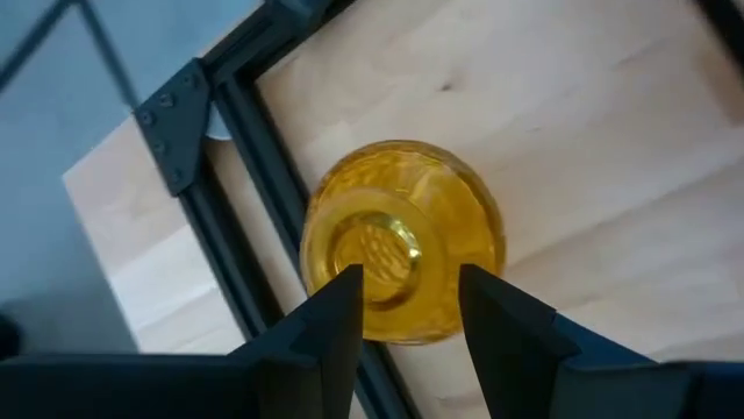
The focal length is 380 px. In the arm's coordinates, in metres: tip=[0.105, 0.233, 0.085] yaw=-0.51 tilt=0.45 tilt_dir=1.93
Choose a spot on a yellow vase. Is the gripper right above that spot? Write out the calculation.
Yellow vase: at (400, 242)
Where the gripper would land: (410, 279)
Offset right in the picture: about -0.003 m
Offset up in the picture: about 0.011 m
Picture right, in the arm's axes = (cos(yaw), sin(yaw)) = (cos(-0.51), sin(-0.51)) = (0.873, -0.488)
Picture up, in the arm's axes = (-sin(yaw), cos(yaw)) = (0.488, 0.873)
Move = offset right * picture right + offset up * picture up = -0.003 * (0.873, -0.488) + 0.011 * (0.488, 0.873) = (0.003, 0.011) m
New position = tip + move = (0.105, 0.233) + (0.003, 0.011) = (0.108, 0.244) m
Length of the move = sqrt(0.003^2 + 0.011^2) = 0.011 m
Lined up (within 0.02 m)? 0.011 < 0.02, so yes
